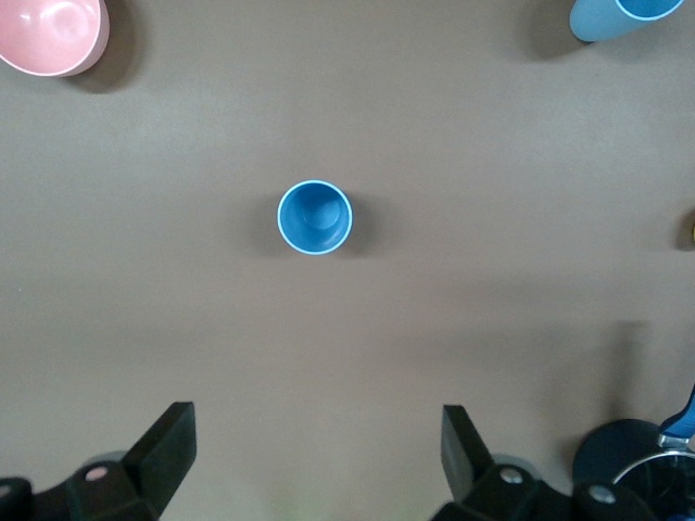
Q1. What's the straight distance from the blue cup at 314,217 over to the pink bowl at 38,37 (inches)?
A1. about 15.2 inches

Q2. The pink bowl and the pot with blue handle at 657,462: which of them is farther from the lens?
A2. the pot with blue handle

